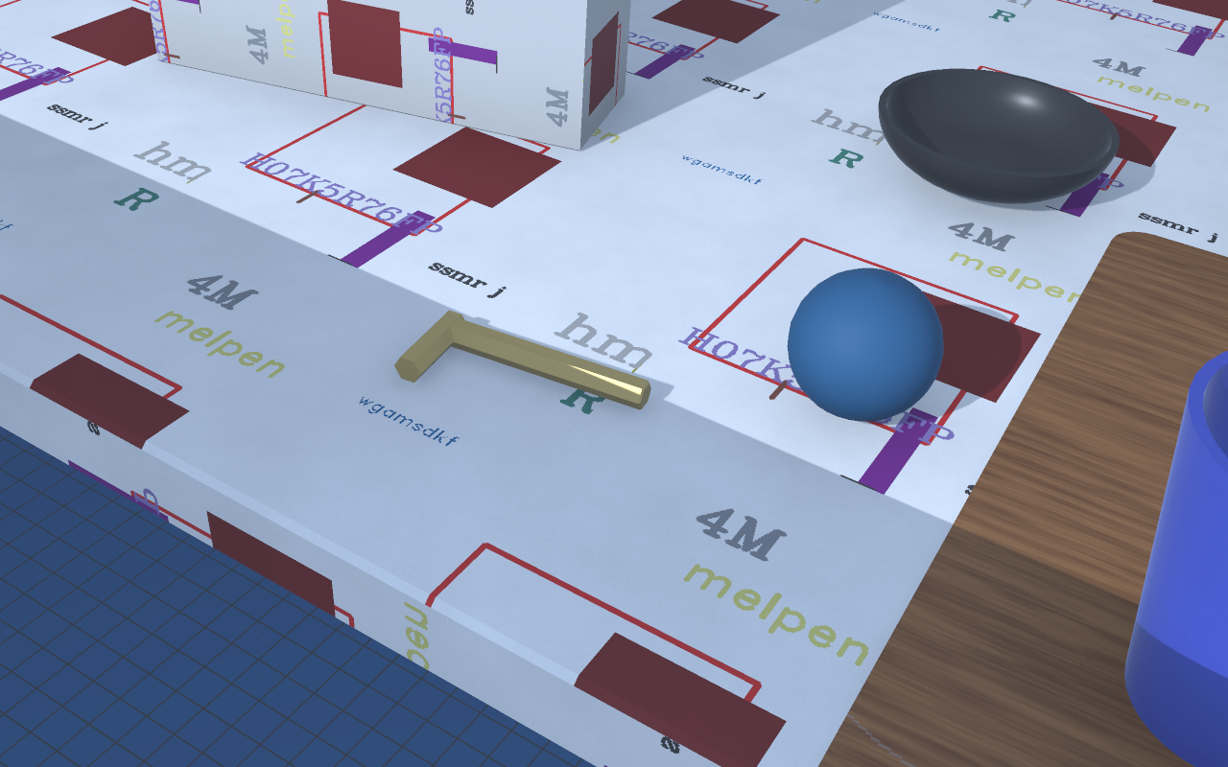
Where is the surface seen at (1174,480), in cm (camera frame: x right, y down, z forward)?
(12.1, 2.1, 28.3)

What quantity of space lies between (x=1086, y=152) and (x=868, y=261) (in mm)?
119

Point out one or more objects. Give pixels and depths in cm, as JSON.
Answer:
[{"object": "hex key", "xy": [521, 360], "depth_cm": 40.4}, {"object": "bowl", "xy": [996, 134], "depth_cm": 54.8}]

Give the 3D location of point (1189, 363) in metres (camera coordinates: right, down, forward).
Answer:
(0.190, -0.007, 0.432)

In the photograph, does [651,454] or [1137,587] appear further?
[651,454]

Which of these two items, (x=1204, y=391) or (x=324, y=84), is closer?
(x=1204, y=391)

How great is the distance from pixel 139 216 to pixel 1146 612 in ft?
1.162

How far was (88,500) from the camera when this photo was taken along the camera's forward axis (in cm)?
121.1

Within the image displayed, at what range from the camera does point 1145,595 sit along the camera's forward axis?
30.5cm

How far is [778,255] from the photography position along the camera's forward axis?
0.471m

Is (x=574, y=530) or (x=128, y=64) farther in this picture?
(x=128, y=64)

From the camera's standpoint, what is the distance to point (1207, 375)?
0.284m

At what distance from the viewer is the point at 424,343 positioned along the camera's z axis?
40.3 cm

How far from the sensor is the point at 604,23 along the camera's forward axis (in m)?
0.514

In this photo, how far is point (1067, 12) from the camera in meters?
0.677

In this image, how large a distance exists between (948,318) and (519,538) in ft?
0.592

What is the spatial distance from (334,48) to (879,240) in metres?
0.234

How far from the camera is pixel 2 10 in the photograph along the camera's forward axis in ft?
1.971
